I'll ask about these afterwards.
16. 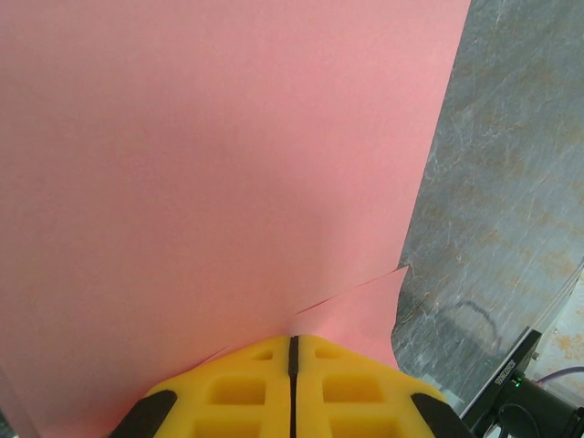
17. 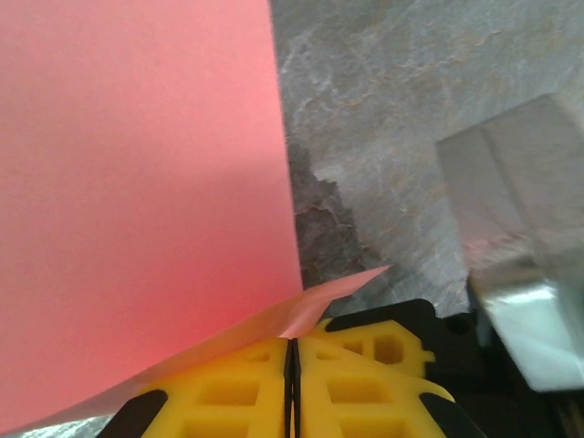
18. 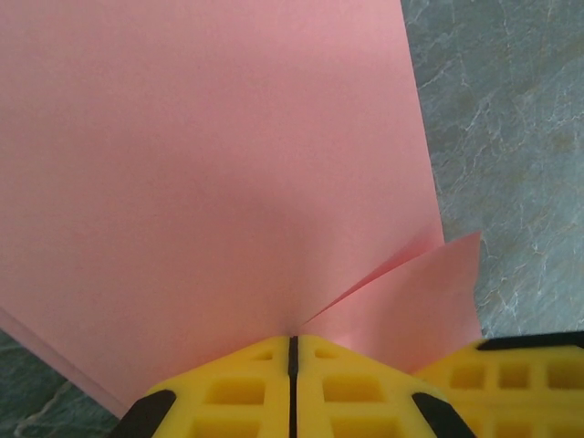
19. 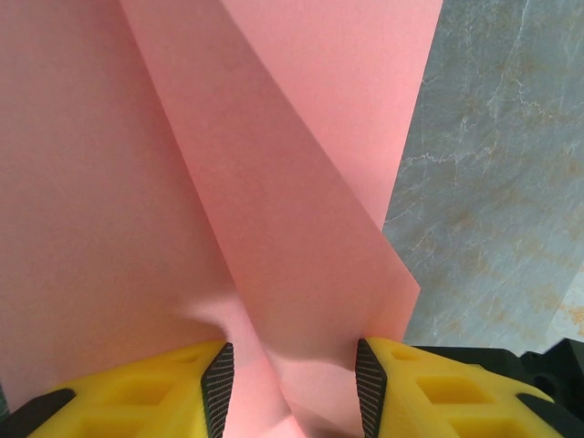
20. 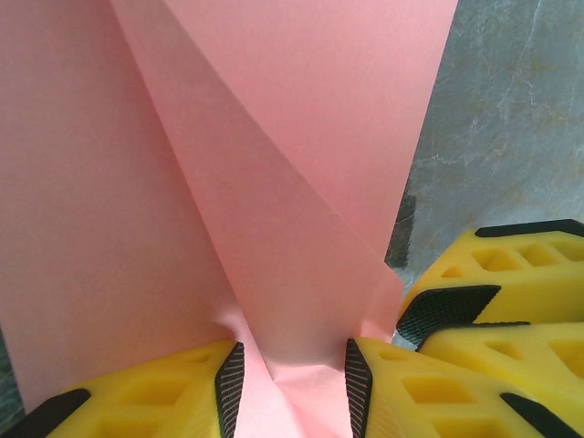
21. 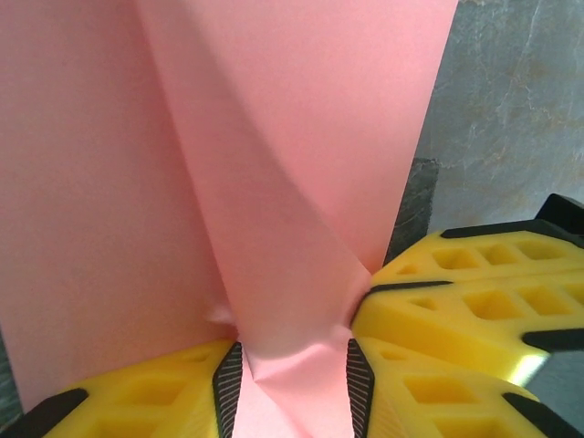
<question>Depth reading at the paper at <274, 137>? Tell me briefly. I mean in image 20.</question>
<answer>76 mm.</answer>
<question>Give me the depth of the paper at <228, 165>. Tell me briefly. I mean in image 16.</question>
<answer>58 mm or so.</answer>
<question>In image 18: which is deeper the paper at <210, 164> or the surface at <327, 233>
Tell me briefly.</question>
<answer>The surface at <327, 233> is further away.</answer>
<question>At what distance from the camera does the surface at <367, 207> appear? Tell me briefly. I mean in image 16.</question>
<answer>Close to 89 mm.</answer>
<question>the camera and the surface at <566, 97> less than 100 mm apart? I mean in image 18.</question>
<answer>no</answer>
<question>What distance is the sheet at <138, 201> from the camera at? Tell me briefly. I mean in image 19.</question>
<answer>I'd say 63 mm.</answer>
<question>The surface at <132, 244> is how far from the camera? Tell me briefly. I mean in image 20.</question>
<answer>About 65 mm.</answer>
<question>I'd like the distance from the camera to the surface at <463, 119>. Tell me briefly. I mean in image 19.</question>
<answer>Estimated at 126 mm.</answer>
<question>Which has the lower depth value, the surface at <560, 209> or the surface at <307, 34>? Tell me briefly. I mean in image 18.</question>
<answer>the surface at <307, 34></answer>
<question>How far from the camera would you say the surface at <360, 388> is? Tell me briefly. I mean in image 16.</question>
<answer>Somewhere near 71 mm.</answer>
